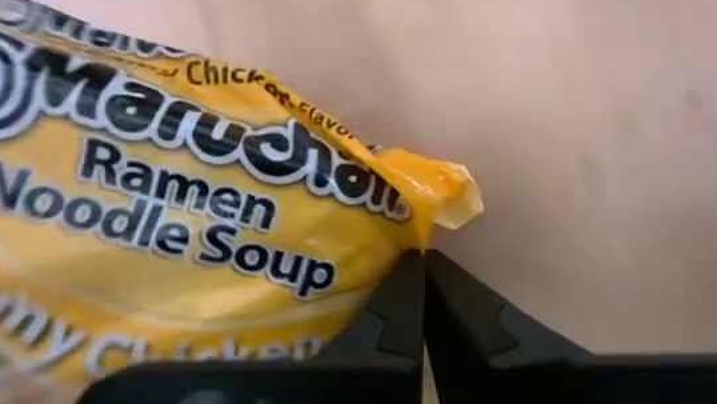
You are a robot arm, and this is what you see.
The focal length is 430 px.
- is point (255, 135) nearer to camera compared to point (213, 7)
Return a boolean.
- True
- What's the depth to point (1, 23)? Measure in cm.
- Looks like 9.2 centimeters.
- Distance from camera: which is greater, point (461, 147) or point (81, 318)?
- Point (461, 147) is more distant.
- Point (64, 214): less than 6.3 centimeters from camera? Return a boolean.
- False
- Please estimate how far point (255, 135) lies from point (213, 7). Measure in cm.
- My estimate is 5.8 centimeters.
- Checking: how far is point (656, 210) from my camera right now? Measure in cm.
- It's 9.7 centimeters away.
